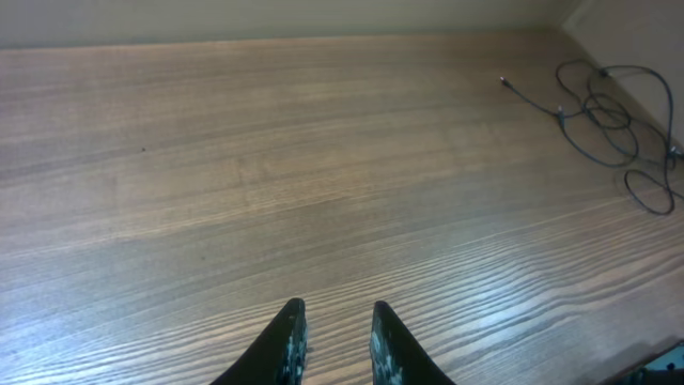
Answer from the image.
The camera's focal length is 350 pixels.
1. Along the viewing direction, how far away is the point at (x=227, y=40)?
Its depth is about 26.3 inches.
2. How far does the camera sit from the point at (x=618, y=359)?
Roughly 18.8 inches.
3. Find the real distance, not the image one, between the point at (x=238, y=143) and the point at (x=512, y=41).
Just about 29.0 inches.
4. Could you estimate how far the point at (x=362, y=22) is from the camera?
Somewhere near 29.2 inches.
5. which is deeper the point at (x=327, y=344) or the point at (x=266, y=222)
The more distant is the point at (x=266, y=222).
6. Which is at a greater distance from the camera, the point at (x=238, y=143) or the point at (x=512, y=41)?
The point at (x=512, y=41) lies farther out.
